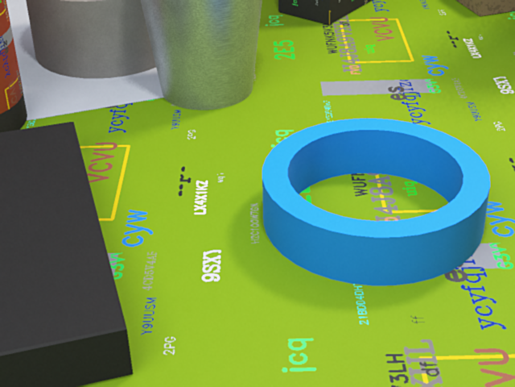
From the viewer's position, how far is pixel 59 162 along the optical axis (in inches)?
15.83

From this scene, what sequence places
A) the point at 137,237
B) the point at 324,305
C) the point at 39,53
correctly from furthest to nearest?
the point at 39,53, the point at 137,237, the point at 324,305

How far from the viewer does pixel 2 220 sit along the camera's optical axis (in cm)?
36.4

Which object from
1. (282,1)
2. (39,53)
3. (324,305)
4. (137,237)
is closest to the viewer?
(324,305)

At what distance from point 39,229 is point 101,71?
189mm

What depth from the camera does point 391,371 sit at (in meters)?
0.318

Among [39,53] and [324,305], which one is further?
[39,53]

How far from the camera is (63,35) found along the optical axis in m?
0.517

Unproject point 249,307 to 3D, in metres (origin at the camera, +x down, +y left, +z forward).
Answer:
(0.045, 0.003, 0.349)

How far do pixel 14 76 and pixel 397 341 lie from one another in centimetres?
25.3

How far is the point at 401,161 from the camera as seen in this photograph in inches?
16.66

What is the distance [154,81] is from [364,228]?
0.707 ft

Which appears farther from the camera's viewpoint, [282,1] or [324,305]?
[282,1]

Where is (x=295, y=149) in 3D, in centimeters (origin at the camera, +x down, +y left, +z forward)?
(-2.0, -1.7, 40.4)

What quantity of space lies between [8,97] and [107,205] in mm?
96

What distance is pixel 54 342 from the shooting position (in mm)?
302

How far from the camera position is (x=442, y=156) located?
0.403 metres

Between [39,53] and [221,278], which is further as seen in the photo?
[39,53]

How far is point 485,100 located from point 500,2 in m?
0.131

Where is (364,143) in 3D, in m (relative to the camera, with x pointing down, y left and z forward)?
(-0.024, -0.051, 0.422)

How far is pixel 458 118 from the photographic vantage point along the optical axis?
47.7cm

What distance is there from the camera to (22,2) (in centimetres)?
63.9

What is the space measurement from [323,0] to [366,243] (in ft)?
0.906
